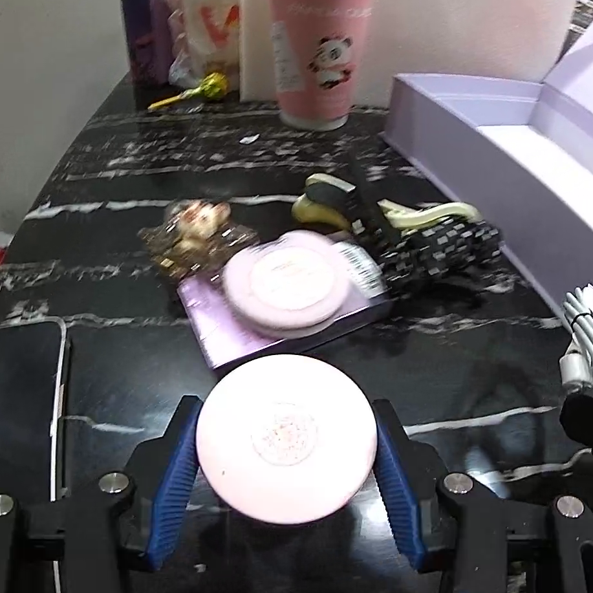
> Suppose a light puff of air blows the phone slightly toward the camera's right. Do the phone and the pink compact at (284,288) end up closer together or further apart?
Closer together
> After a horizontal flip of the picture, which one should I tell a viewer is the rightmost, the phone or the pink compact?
The phone
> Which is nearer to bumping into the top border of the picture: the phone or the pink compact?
The pink compact
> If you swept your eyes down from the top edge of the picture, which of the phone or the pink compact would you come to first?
The pink compact
